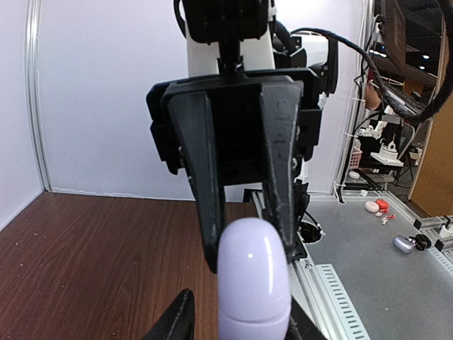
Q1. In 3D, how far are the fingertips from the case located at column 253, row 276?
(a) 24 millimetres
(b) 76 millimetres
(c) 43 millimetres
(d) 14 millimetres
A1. c

